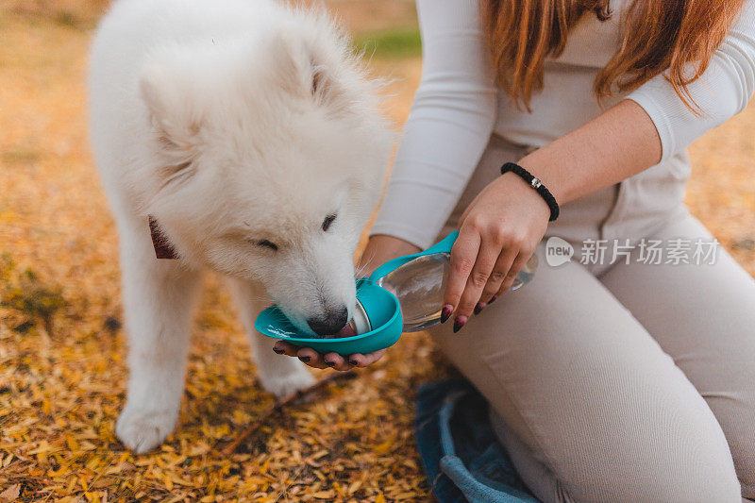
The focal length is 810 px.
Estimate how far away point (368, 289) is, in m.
0.757
